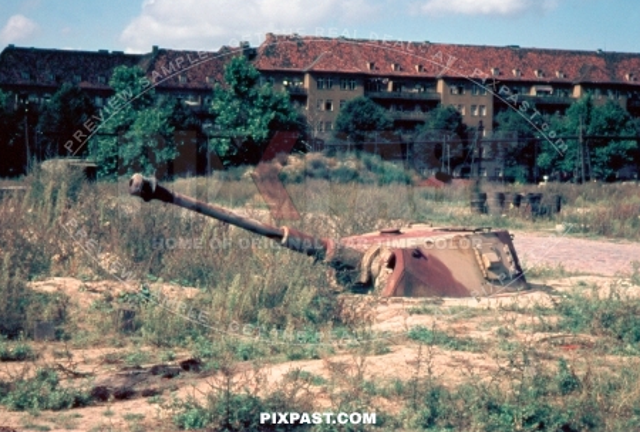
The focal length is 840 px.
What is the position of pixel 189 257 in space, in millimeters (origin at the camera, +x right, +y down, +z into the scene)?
(-1534, 494, 9941)

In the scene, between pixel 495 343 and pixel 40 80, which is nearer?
pixel 495 343

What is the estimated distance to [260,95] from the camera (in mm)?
32158

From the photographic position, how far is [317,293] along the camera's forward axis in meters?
8.83

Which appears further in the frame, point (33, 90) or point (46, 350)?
point (33, 90)

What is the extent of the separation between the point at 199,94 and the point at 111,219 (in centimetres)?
3388

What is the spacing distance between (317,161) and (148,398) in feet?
75.8

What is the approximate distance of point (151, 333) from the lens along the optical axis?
776 cm

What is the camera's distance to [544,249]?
15808 mm

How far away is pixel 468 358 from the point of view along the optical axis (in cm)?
699

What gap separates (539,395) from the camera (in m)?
5.76

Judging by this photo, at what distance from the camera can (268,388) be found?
5.84m

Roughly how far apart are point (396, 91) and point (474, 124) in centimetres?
550

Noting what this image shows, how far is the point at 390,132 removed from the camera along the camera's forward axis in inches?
1557

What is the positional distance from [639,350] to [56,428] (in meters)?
4.91

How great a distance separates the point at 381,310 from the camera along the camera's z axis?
8.89 metres

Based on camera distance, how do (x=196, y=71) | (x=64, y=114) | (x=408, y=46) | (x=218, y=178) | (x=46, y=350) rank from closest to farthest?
(x=46, y=350), (x=218, y=178), (x=408, y=46), (x=64, y=114), (x=196, y=71)

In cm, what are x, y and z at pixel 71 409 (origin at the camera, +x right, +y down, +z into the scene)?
(-168, 131, 572)

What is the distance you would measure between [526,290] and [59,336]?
18.2 ft

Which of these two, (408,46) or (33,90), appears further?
(33,90)

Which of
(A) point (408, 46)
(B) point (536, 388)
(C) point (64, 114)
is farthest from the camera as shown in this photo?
(C) point (64, 114)

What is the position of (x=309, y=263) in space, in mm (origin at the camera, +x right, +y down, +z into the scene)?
(-116, 516, 9161)

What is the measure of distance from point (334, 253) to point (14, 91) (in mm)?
38142
